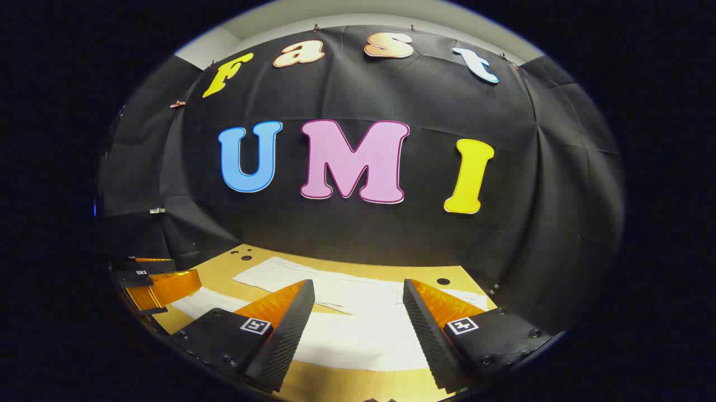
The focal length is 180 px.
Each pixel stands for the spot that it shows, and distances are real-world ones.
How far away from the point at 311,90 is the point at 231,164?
1.488ft

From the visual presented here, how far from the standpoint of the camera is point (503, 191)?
21.40 inches

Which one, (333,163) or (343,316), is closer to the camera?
(343,316)

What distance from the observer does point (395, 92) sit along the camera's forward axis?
0.495 meters

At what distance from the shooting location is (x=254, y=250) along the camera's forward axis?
0.728 metres

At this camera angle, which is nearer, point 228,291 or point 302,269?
point 228,291

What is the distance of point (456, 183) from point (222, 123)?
965mm

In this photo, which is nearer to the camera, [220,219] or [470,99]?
[470,99]

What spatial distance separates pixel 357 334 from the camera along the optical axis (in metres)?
0.323

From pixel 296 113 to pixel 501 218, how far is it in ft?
3.064

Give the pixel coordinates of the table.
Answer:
(358, 385)

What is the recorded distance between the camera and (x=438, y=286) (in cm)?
56.7

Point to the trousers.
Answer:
(373,321)

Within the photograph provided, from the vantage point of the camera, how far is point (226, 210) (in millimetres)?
636

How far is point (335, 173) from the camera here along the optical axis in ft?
1.947

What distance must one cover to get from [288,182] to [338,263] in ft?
1.411

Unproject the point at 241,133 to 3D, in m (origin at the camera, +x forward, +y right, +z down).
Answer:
(0.537, -0.457, -0.319)

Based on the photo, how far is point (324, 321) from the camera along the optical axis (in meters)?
0.363

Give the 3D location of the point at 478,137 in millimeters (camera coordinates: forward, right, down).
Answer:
(506, 440, -284)
